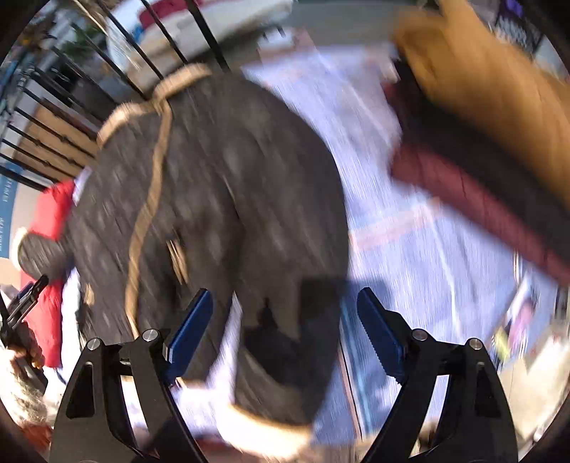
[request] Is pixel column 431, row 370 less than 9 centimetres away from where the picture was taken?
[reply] yes
